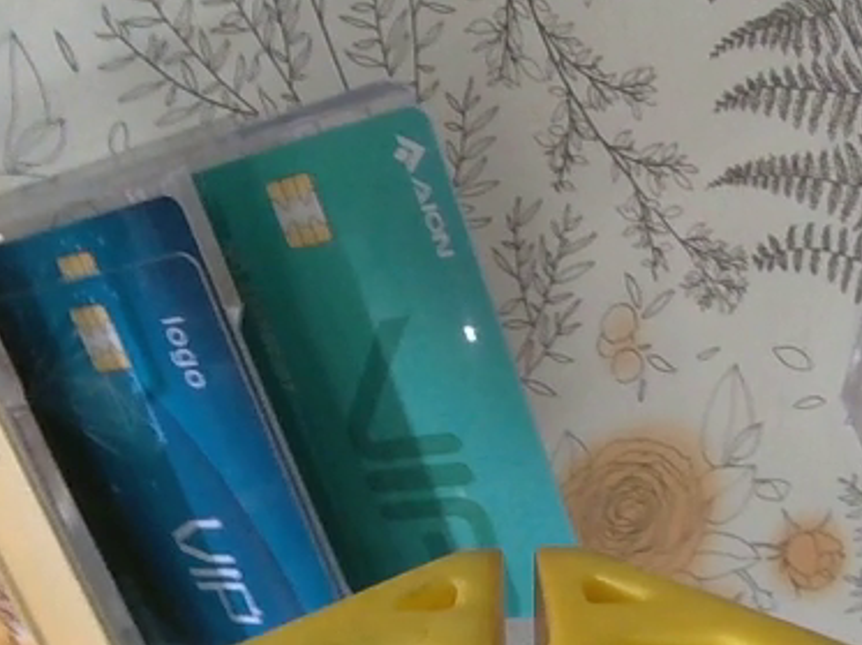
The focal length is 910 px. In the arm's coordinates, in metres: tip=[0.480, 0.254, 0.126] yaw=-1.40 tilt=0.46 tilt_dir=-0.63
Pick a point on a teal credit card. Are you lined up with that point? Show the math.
Teal credit card: pixel (377, 345)
Where the gripper would land: (404, 436)
Error right in the picture ≈ -0.004 m
Error up in the picture ≈ 0.015 m
Picture right, in the arm's axes = (cos(yaw), sin(yaw)) = (cos(-1.40), sin(-1.40)) = (0.170, -0.985)
Picture up, in the arm's axes = (-sin(yaw), cos(yaw)) = (0.985, 0.170)
Move = error right × picture right + error up × picture up = -0.004 × (0.170, -0.985) + 0.015 × (0.985, 0.170) = (0.014, 0.006) m
Goal = tip + move = (0.480, 0.254) + (0.014, 0.006) = (0.494, 0.260) m
Distance to move = √(0.014² + 0.006²) = 0.015 m
Lined up (within 0.02 m)? 0.015 < 0.02, so yes
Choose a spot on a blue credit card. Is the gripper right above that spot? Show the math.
Blue credit card: pixel (146, 403)
Where the gripper would land: (404, 436)
Error right in the picture ≈ -0.037 m
Error up in the picture ≈ 0.006 m
Picture right, in the arm's axes = (cos(yaw), sin(yaw)) = (cos(-1.40), sin(-1.40)) = (0.170, -0.985)
Picture up, in the arm's axes = (-sin(yaw), cos(yaw)) = (0.985, 0.170)
Move = error right × picture right + error up × picture up = -0.037 × (0.170, -0.985) + 0.006 × (0.985, 0.170) = (0.000, 0.037) m
Goal = tip + move = (0.480, 0.254) + (0.000, 0.037) = (0.480, 0.291) m
Distance to move = √(0.000² + 0.037²) = 0.037 m
Lined up (within 0.02 m)? 0.037 ≥ 0.02, so no
